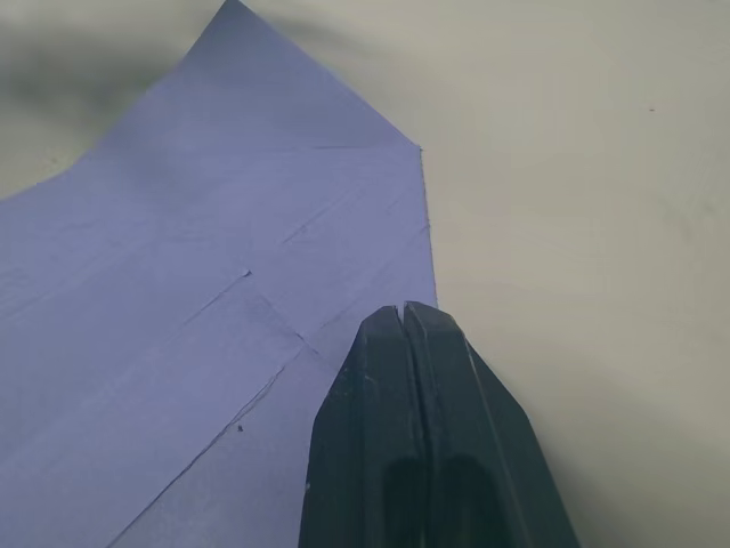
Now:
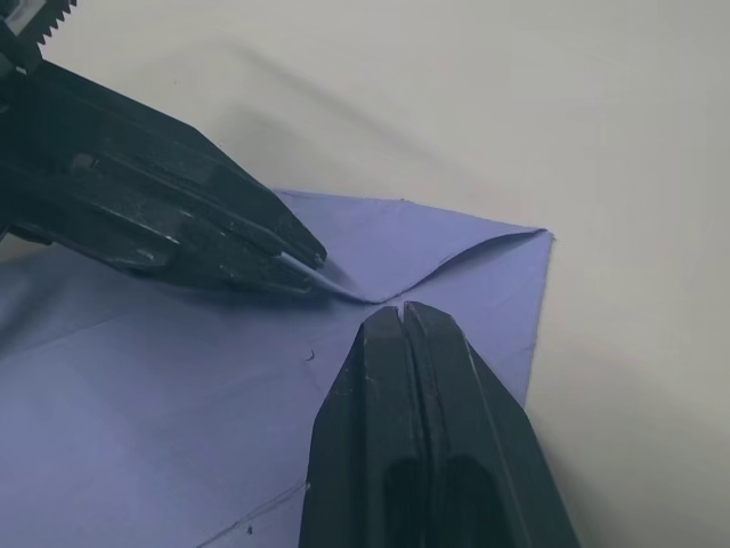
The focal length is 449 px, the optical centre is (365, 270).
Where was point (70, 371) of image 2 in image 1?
out of view
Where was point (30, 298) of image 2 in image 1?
out of view
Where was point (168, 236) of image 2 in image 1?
moved
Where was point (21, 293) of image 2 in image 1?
out of view
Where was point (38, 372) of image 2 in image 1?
out of view
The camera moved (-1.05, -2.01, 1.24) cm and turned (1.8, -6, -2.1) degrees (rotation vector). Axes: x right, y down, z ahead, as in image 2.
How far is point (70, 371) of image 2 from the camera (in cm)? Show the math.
Match in image 1: out of view, so can't triangulate
Estimated depth: about 10.2 cm
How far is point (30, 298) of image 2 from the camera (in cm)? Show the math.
Match in image 1: out of view, so can't triangulate
Estimated depth: about 11.0 cm
